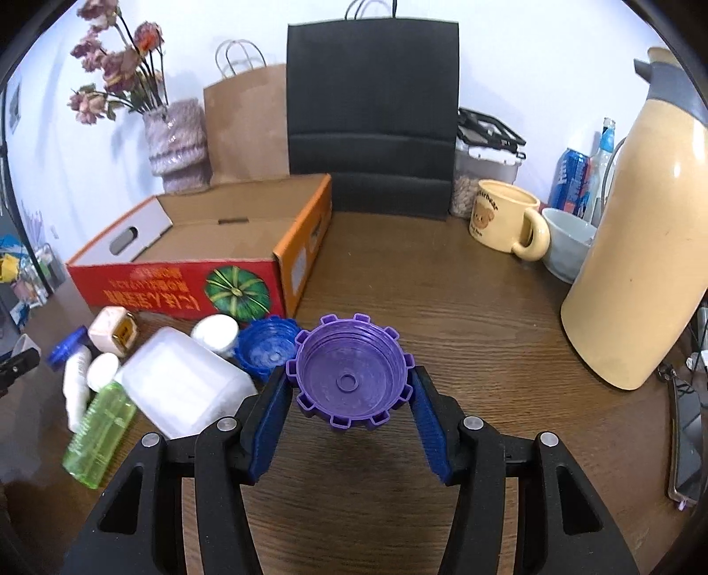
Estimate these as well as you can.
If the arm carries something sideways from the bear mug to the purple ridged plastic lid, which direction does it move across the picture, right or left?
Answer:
left
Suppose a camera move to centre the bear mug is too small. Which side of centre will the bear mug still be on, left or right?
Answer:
right
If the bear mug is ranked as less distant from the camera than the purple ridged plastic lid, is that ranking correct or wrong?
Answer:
wrong
